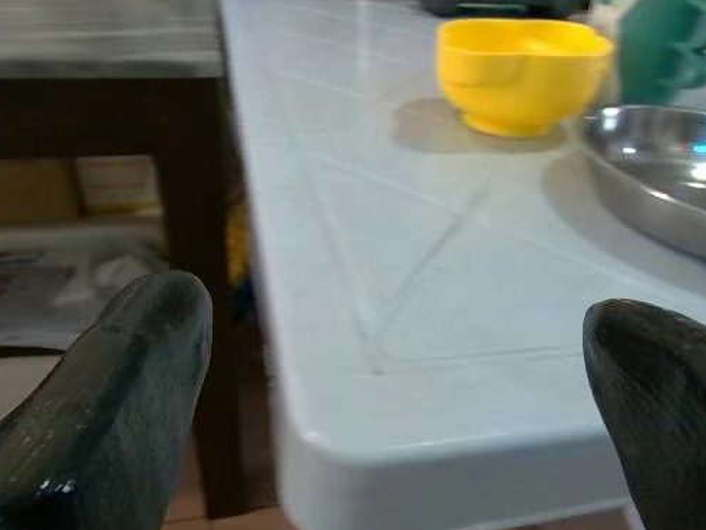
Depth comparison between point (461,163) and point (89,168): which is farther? point (89,168)
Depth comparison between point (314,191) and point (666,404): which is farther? point (314,191)
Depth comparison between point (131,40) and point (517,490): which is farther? point (131,40)
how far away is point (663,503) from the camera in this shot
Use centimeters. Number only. 7.7
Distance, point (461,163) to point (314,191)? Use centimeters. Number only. 9.8
